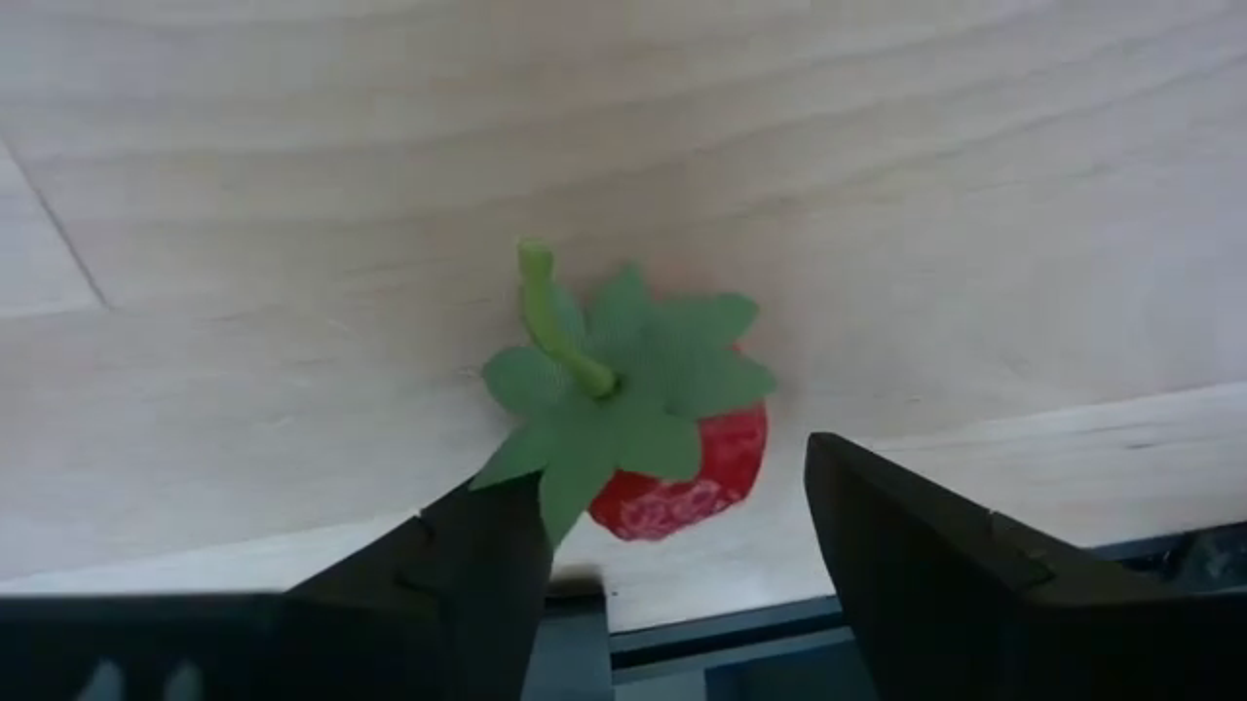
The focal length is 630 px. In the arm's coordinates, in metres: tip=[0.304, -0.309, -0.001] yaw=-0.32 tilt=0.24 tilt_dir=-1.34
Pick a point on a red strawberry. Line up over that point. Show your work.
Red strawberry: at (680, 468)
Going straight down, the gripper lands at: (686, 467)
Offset right in the image: about -0.006 m
Offset up in the image: about 0.021 m
Image right, in the arm's axes = (cos(yaw), sin(yaw)) = (cos(-0.32), sin(-0.32)) = (0.949, -0.315)
Image up, in the arm's axes = (-sin(yaw), cos(yaw)) = (0.315, 0.949)
Move = offset right * image right + offset up * image up = -0.006 * (0.949, -0.315) + 0.021 * (0.315, 0.949) = (0.001, 0.022) m
New position = tip + move = (0.304, -0.309) + (0.001, 0.022) = (0.305, -0.287) m
Length of the move = sqrt(0.001^2 + 0.022^2) = 0.022 m
Lined up to begin with (within 0.02 m)? 0.022 >= 0.02, so no
